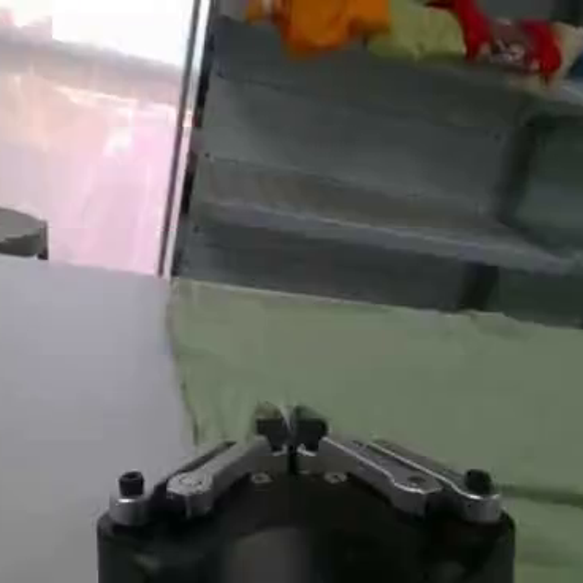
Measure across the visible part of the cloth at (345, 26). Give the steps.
Actual span ≈ 20.0 cm
Endpoints: (276, 26), (388, 26)
Span in the image = 388 - 276 = 112 px
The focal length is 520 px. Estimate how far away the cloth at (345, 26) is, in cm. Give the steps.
Distance from the camera = focal length × actual span / span in the image = 520 × 20.0 / 112 = 92.9 cm
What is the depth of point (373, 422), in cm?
35.2
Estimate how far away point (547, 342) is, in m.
0.548
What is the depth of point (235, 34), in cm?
123.2
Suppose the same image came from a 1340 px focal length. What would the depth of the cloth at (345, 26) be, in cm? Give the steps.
Distance from the camera = focal length × actual span / span in the image = 1340 × 20.0 / 112 = 239.3 cm
